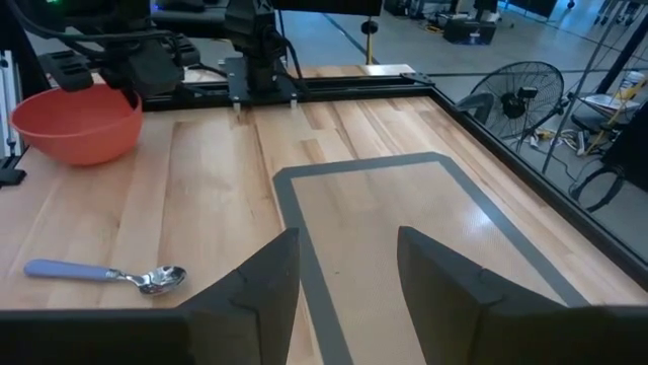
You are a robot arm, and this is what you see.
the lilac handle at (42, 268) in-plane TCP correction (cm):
left 29, down 14
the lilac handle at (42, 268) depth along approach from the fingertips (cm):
18
